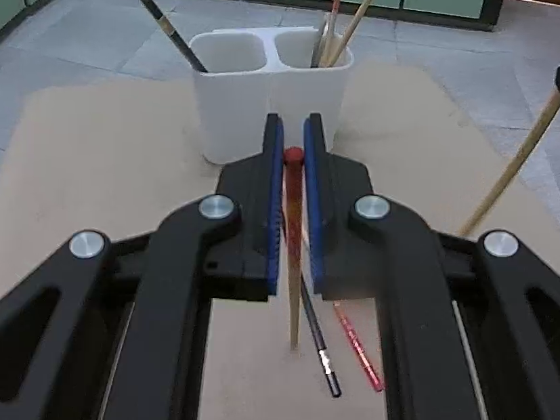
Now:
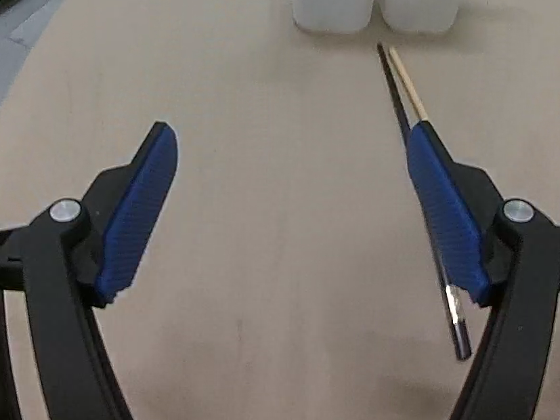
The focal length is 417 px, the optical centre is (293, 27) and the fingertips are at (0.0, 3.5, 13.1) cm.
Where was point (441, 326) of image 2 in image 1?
[319, 379]
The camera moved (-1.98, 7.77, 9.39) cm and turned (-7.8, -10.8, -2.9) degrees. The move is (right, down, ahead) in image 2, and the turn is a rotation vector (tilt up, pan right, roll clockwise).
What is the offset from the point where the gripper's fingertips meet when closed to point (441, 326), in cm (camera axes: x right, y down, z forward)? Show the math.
Same point in image 1: (319, 379)
Lens distortion: too large to triangulate
Depth ≈ 15.2 cm
Right of the camera ≈ 7.1 cm
Down from the camera ≈ 14.3 cm
From the fingertips = (right, down, depth) - fingertips = (7.1, 14.3, 15.2) - (0.0, 3.5, 13.1) = (7.1, 10.8, 2.1) cm
Would closing now pinch that exact spot? no
